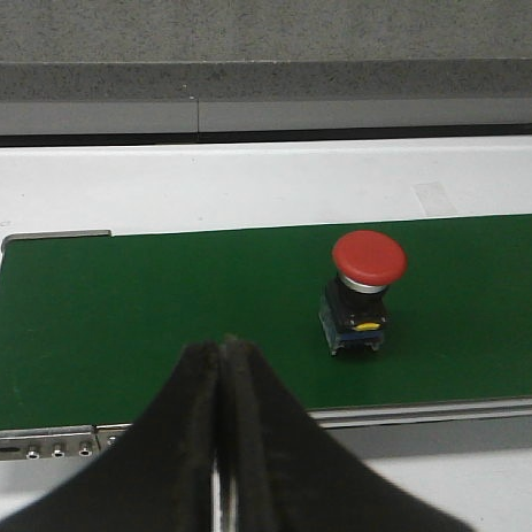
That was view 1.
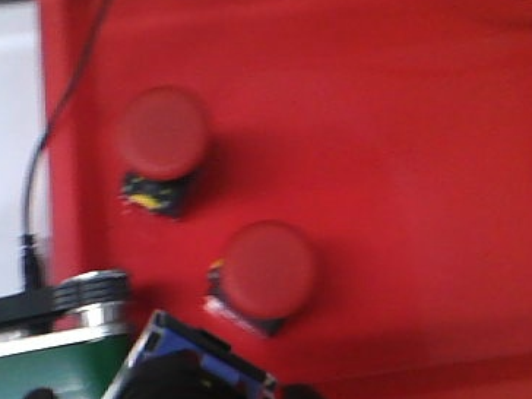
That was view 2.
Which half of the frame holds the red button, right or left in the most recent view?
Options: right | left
left
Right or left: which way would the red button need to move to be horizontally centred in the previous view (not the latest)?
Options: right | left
left
